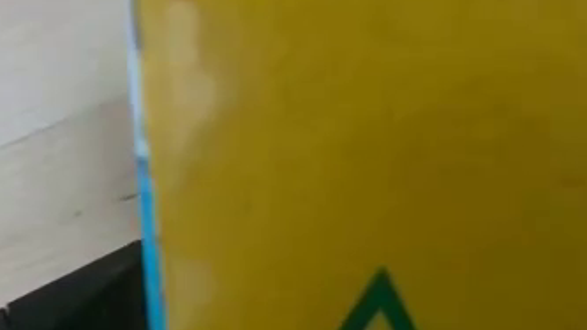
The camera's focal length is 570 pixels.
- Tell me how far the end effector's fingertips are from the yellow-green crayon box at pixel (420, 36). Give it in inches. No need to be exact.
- approximately 2 inches
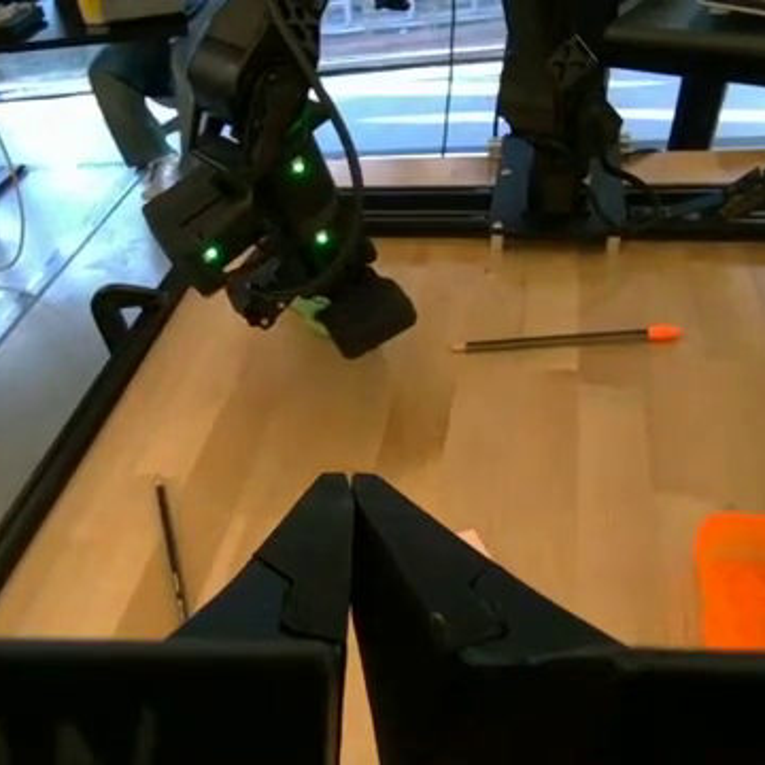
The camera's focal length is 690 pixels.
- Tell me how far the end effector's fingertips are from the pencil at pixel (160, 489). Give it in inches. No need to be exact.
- approximately 17 inches
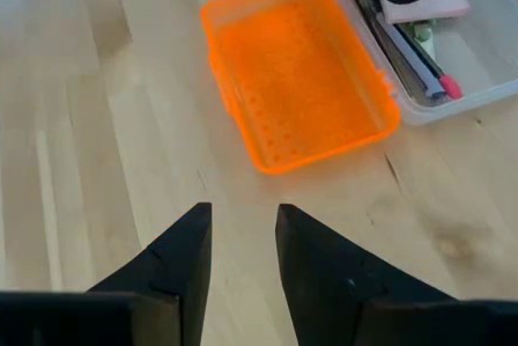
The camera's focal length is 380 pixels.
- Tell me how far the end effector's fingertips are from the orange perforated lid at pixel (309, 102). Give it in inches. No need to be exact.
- approximately 11 inches
